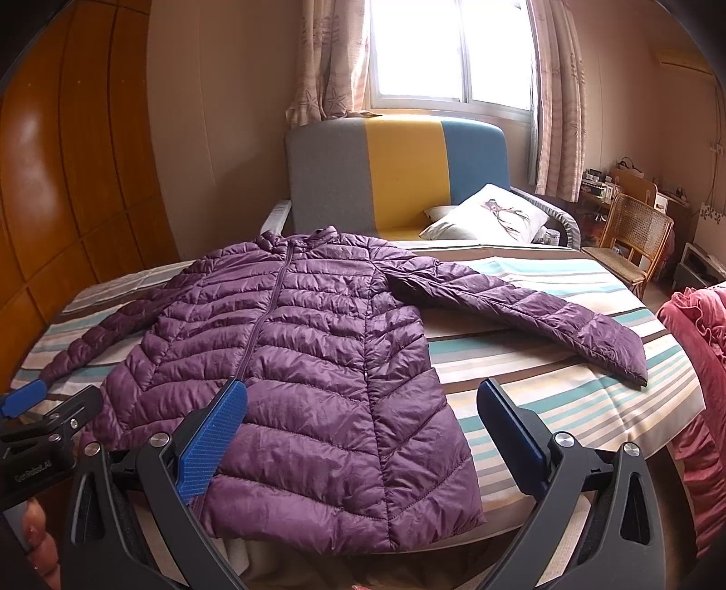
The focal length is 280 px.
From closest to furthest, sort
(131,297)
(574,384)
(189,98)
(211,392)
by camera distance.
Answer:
(211,392) → (574,384) → (131,297) → (189,98)

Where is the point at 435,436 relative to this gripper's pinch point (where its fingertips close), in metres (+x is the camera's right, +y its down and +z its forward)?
(0.055, 0.065, 0.060)

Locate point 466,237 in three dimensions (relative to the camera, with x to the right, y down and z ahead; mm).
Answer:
(339, -209, 848)

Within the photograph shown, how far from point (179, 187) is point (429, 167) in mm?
1483

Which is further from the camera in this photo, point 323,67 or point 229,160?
point 229,160

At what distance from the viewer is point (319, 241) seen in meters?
0.555

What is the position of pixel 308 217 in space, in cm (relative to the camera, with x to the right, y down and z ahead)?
(-24.5, -38.5, 122.2)

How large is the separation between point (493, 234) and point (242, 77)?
4.941 ft

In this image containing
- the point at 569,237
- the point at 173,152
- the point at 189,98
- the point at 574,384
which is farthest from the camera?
the point at 173,152

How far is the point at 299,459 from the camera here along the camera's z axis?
17.1 centimetres

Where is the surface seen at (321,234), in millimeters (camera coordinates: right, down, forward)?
(-87, -143, 580)

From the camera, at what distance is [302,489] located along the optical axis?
0.155 m

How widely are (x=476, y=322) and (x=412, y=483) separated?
0.279m

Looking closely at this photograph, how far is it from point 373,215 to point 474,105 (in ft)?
3.345

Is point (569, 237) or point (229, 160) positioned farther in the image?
point (229, 160)

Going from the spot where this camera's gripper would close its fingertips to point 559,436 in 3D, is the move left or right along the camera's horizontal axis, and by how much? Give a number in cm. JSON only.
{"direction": "right", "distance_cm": 6.1}

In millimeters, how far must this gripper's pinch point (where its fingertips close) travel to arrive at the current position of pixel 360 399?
110

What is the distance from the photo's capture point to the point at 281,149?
1336 millimetres

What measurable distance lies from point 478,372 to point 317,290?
0.243 metres

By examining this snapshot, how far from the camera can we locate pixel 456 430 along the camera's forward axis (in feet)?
0.637

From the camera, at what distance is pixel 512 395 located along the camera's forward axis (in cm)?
26.9

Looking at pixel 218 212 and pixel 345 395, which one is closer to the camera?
pixel 345 395

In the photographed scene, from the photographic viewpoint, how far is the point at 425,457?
0.569 ft

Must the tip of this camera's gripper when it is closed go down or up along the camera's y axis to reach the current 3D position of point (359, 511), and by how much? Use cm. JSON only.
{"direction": "down", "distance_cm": 9.9}

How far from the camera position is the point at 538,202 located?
104.5 centimetres

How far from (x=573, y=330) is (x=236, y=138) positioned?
1692mm

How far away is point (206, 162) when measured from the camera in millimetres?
1321
